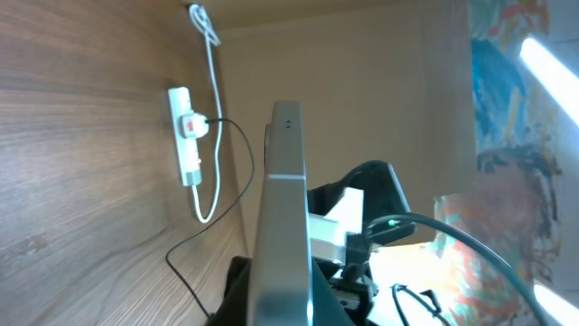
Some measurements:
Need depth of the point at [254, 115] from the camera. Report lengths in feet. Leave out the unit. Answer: 3.4
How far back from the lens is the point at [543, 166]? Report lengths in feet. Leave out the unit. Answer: 8.3
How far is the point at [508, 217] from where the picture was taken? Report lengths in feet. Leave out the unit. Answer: 8.6
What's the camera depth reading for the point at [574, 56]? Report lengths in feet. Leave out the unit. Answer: 7.8
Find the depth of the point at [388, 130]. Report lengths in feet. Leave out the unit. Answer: 3.4
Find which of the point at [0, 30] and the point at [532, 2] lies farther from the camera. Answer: point at [532, 2]
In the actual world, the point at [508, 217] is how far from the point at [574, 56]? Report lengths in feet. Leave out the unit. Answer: 4.3
